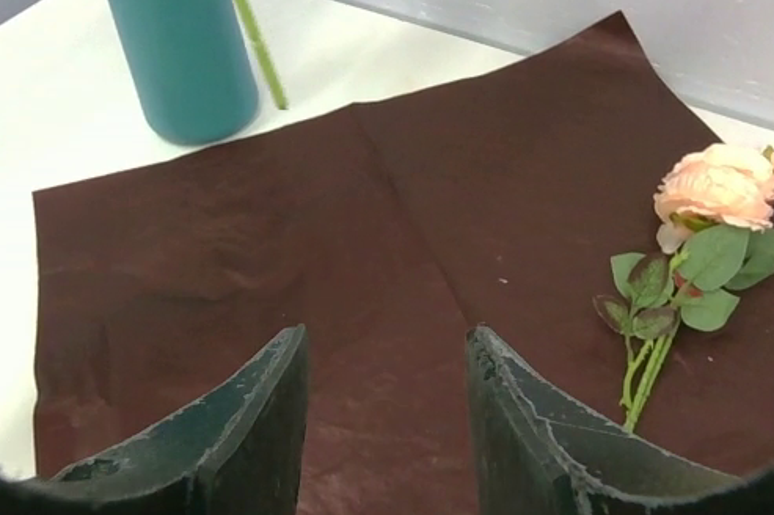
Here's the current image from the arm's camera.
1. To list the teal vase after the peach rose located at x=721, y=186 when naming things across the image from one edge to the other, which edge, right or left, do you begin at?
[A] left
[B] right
B
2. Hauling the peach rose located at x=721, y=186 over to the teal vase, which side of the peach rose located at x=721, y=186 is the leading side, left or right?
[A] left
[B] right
A
